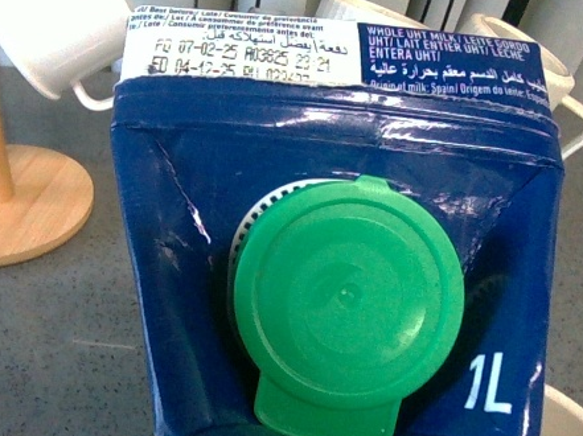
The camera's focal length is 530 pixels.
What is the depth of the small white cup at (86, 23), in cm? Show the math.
Actual span: about 6.8 cm
Edges: (9, 56), (129, 6)
Span in pixels = sqrt((129 - 9)^2 + (56 - 6)^2) = 130 px
Distance from the camera = focal length * actual span / span in pixels = 530 * 6.8 / 130 = 27.7 cm
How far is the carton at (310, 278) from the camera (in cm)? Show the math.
Actual span: about 5.6 cm
Edges: (132, 263), (549, 300)
Span in pixels = sqrt((549 - 132)^2 + (300 - 263)^2) = 419 px
Distance from the camera = focal length * actual span / span in pixels = 530 * 5.6 / 419 = 7.1 cm
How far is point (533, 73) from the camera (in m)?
0.081
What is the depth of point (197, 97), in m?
0.076
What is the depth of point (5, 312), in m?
0.301
